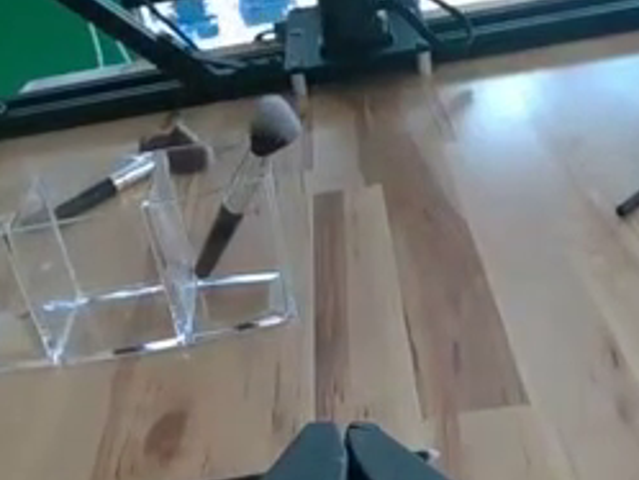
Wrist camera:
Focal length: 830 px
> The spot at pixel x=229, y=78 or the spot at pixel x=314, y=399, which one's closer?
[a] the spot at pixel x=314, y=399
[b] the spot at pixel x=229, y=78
a
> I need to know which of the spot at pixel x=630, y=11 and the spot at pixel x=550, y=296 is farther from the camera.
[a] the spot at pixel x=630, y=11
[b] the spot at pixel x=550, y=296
a
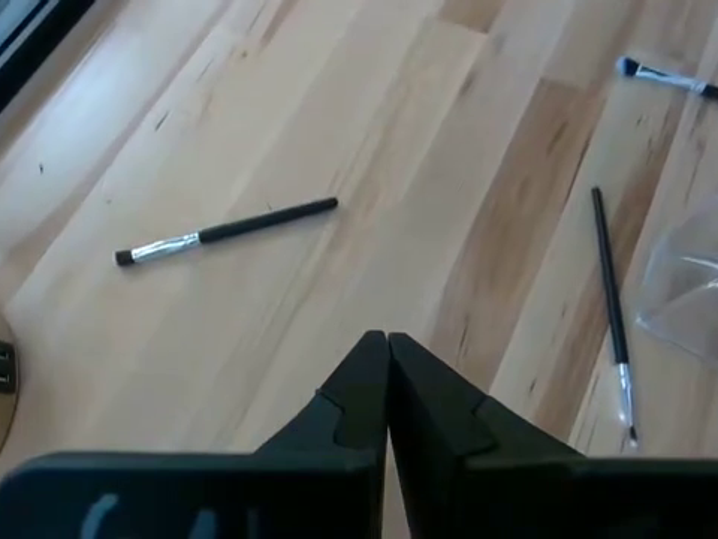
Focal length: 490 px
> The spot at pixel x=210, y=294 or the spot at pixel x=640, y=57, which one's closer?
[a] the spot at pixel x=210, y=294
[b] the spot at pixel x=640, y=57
a
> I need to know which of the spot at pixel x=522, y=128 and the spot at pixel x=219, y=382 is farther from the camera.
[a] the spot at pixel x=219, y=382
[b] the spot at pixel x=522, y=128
b
